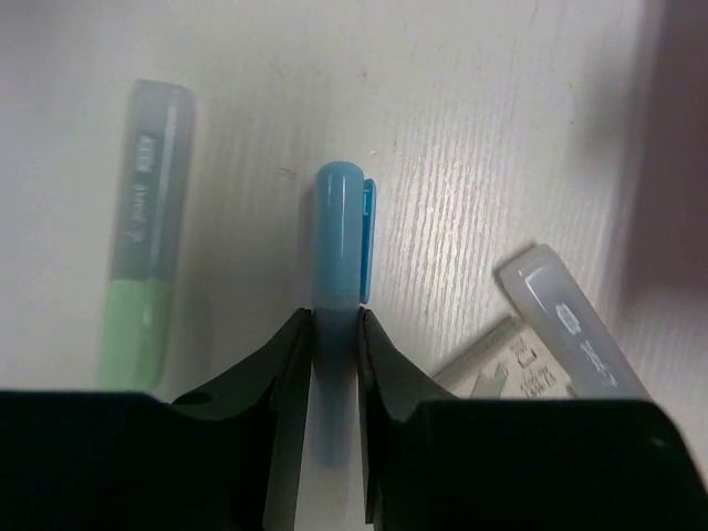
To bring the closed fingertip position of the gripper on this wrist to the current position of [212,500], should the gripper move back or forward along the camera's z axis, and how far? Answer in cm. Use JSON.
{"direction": "back", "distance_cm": 10.1}

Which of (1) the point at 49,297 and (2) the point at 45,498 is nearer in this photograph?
(2) the point at 45,498

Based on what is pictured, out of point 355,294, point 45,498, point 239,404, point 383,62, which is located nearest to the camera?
point 45,498

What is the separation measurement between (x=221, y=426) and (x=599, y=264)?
174 millimetres

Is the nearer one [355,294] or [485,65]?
[355,294]

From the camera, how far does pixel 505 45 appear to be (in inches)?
6.61

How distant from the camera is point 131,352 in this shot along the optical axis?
0.533 ft

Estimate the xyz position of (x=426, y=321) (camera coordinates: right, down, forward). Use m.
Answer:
(0.029, 0.020, 0.175)

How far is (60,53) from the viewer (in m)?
0.167

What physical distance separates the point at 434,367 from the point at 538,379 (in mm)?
39

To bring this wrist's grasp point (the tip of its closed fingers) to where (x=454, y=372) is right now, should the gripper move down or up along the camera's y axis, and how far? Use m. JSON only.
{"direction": "down", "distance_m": 0.022}

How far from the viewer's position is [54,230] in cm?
17.2

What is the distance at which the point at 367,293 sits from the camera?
6.61 inches

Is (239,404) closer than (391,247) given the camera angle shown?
Yes

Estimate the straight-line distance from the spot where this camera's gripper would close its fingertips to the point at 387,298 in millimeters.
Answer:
33

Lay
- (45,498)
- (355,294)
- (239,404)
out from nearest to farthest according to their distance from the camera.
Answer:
(45,498), (239,404), (355,294)

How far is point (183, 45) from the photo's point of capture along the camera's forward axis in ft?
0.548

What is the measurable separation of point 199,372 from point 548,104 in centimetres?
17.6

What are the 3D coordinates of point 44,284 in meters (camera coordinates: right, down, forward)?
(-0.125, 0.005, 0.173)

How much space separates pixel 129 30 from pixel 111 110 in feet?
0.103

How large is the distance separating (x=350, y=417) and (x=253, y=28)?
15.2 cm

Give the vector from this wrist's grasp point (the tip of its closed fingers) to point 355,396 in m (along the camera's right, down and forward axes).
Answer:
(0.007, 0.027, 0.002)

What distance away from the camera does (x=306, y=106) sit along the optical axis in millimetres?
169

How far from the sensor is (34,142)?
169 mm

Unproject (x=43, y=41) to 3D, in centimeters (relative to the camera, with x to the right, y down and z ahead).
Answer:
(-12.1, -9.0, 16.7)

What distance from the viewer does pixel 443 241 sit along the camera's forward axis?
17.3cm

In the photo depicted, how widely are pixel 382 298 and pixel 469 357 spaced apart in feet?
0.134
